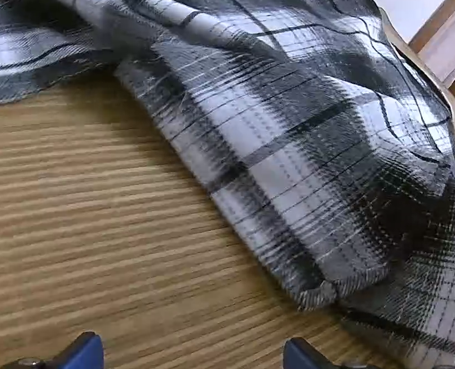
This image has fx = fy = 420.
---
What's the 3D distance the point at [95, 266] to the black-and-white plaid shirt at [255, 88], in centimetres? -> 13.3 cm
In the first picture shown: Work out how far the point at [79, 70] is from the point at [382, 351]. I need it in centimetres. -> 23.9 cm
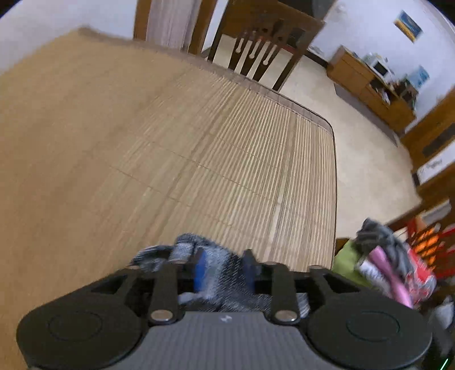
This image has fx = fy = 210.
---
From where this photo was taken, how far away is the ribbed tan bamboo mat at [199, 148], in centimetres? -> 29.6 cm
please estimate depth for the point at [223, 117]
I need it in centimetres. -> 34.2 cm
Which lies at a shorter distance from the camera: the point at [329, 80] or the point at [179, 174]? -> the point at [179, 174]
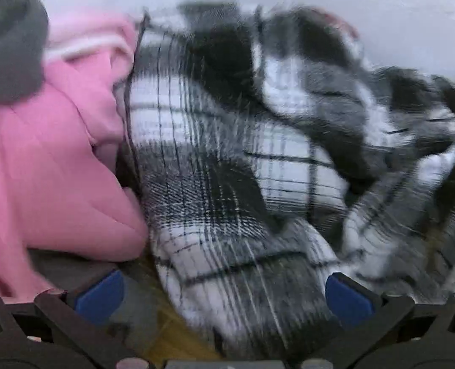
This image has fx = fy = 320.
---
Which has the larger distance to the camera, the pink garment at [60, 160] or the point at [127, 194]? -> the point at [127, 194]
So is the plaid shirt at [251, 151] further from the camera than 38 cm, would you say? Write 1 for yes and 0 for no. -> 0
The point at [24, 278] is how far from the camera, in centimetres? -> 13.9 cm
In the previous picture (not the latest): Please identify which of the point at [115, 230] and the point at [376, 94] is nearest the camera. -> the point at [115, 230]
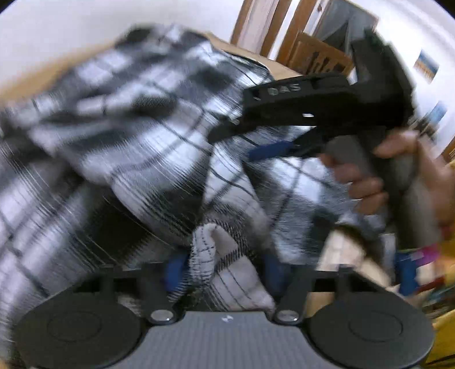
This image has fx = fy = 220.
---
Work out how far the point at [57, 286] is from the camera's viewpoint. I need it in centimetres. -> 11.2 cm
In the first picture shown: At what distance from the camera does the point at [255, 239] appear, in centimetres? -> 21.9 cm
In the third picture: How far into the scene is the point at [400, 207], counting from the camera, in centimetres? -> 26.3 cm
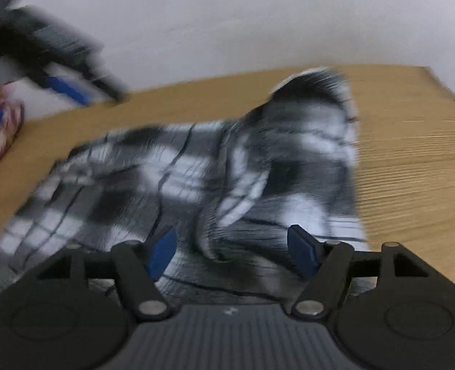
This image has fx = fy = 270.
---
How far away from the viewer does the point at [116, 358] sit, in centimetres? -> 4.2 cm
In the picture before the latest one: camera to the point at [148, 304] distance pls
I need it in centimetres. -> 6.2 cm
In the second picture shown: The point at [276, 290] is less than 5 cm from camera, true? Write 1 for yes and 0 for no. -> 0
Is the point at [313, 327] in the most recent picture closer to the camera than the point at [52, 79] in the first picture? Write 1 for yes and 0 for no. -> 1
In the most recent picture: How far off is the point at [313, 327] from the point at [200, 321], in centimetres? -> 2.6 cm
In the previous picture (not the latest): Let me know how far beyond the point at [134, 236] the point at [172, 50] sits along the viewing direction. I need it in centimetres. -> 23.3 cm
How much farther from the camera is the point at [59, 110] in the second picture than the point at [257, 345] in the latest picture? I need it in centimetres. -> 19.3 cm
